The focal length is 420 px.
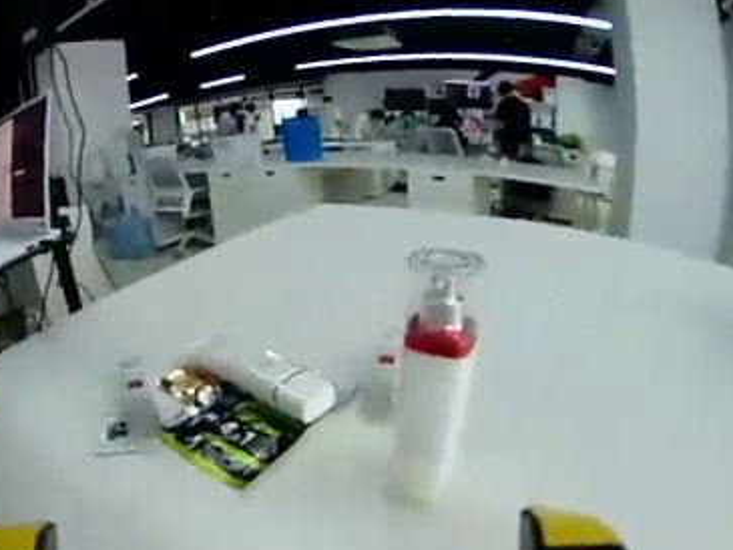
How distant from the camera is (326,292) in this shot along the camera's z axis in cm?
61.5

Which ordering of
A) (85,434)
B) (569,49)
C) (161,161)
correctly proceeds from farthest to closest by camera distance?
(569,49)
(161,161)
(85,434)

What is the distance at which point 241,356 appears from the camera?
15.58 inches

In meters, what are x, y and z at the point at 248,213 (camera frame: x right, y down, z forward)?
(-0.867, -0.471, 3.035)

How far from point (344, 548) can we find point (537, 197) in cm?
330.9

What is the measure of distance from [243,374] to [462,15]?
497.7 centimetres

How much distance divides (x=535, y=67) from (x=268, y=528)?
20.327 feet

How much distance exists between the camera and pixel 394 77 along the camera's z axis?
18.338 feet

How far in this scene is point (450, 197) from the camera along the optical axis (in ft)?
7.921

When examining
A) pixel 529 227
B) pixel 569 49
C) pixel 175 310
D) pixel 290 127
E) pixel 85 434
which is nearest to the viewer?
pixel 85 434

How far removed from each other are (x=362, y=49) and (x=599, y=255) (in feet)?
18.115

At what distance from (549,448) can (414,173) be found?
7.509ft

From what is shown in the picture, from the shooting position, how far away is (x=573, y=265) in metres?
0.751

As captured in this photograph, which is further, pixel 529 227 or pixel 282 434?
pixel 529 227

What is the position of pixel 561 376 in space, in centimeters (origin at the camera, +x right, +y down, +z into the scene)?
(21.1, 9.8, 40.4)

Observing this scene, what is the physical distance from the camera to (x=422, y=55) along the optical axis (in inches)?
211.09

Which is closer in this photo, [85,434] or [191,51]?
[85,434]

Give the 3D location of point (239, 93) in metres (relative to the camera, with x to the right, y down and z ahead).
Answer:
(-1.636, -2.594, 5.309)

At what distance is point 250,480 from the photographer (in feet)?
0.883

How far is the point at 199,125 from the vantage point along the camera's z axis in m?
5.253

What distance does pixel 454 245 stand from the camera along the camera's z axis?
0.851m

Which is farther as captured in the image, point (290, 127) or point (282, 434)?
point (290, 127)

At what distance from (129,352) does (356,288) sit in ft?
1.103
